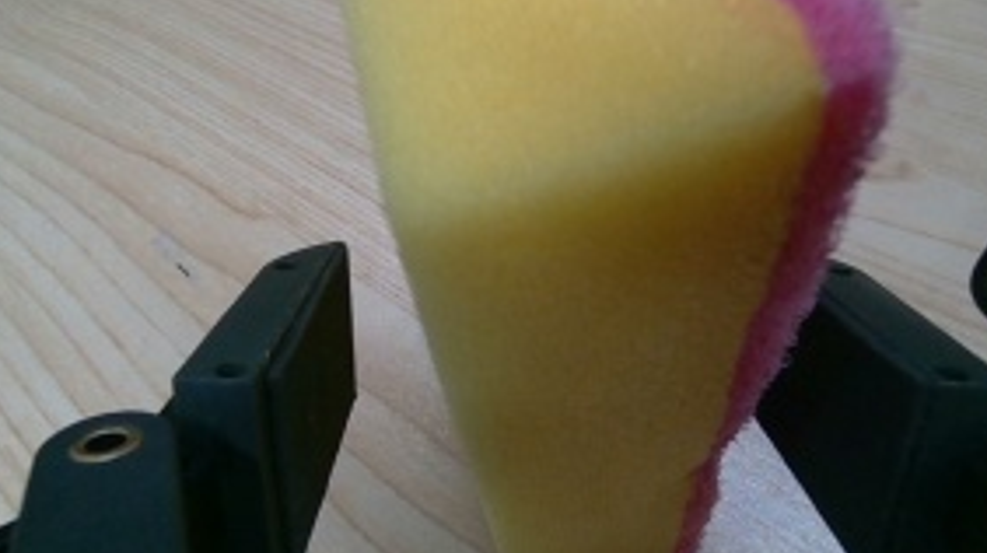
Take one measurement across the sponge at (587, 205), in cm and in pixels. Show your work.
Physical size ≈ 2.8 cm
Opposite edges: (402, 243), (865, 150)
Size in pixels = √((865 − 402)² + (243 − 150)²) = 472 px
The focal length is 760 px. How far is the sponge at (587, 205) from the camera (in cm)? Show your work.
Distance from the camera = focal length × physical size ÷ size in pixels = 760 × 2.8 ÷ 472 = 4.5 cm
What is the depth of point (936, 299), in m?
0.153
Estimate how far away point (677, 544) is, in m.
0.110
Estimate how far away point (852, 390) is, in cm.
8.0
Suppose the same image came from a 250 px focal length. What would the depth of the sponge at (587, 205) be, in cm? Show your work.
Distance from the camera = focal length × physical size ÷ size in pixels = 250 × 2.8 ÷ 472 = 1.5 cm
